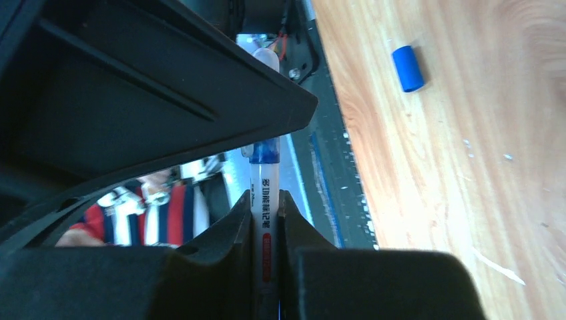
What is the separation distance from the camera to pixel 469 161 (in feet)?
0.62

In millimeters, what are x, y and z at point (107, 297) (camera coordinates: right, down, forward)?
(-18, 15, 30)

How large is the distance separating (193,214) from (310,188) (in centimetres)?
75.0

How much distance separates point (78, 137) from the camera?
0.258 feet

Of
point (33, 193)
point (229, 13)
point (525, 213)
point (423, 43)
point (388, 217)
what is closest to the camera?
point (33, 193)

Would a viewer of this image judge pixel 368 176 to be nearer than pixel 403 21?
No

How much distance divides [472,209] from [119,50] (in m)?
0.22

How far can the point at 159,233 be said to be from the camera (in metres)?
0.97

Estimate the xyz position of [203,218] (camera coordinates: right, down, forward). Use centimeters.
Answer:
(-27.8, 21.7, 103.4)

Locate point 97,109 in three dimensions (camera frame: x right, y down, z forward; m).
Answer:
(-0.051, -0.014, 0.080)

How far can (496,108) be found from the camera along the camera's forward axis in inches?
6.69

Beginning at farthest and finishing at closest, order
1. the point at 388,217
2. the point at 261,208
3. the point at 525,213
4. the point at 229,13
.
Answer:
the point at 229,13, the point at 388,217, the point at 525,213, the point at 261,208

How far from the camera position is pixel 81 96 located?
0.257 ft

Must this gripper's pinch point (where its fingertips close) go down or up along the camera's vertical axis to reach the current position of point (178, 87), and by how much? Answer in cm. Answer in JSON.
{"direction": "up", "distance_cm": 4.1}

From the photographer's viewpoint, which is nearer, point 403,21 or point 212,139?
point 212,139

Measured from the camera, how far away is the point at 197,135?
89 millimetres

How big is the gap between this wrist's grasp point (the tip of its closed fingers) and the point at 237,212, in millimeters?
43

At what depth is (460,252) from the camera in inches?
8.15

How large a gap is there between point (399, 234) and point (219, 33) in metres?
0.24

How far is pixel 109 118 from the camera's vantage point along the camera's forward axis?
8.1 centimetres

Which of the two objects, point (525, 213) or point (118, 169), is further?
point (525, 213)

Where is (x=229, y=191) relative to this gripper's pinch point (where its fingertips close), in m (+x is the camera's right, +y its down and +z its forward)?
(-0.135, 0.071, 0.642)

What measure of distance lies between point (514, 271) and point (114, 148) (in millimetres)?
227

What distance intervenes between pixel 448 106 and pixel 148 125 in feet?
0.63

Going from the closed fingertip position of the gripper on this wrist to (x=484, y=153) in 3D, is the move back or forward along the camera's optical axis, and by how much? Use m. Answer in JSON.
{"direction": "forward", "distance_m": 0.031}

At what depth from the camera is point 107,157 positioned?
81mm
